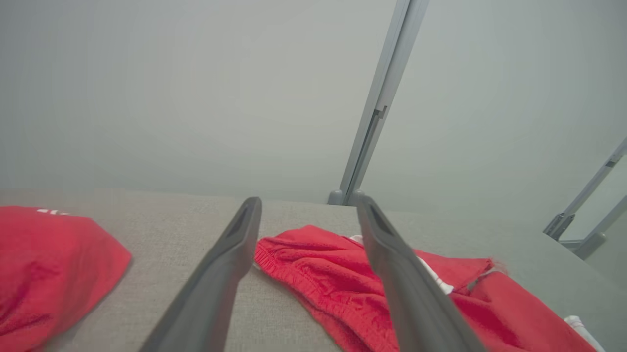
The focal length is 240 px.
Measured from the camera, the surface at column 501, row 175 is 80.5 cm away.
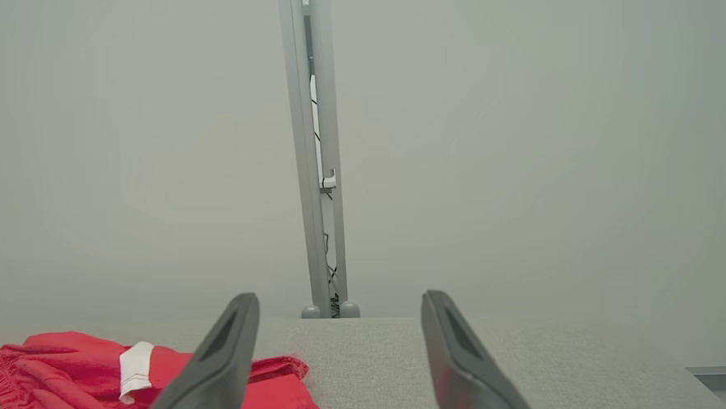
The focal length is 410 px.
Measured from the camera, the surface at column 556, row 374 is 34.9 cm away.
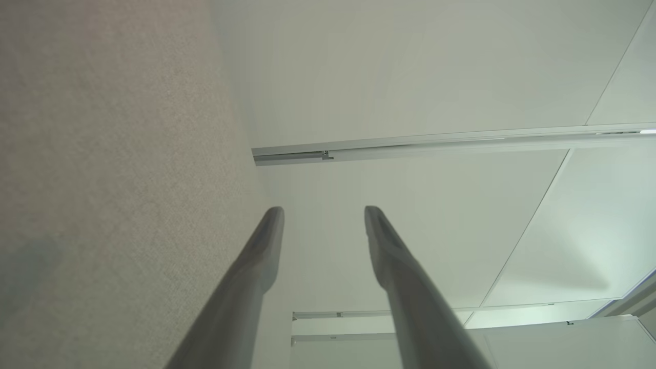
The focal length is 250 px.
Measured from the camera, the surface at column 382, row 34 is 55.2 cm away.
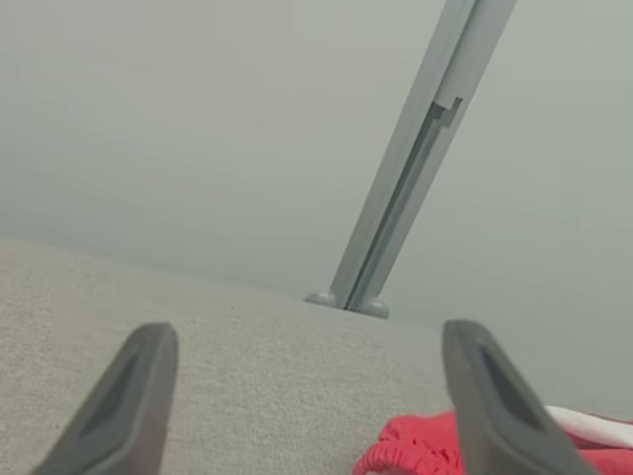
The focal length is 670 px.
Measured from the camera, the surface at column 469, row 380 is 8.9 cm away.
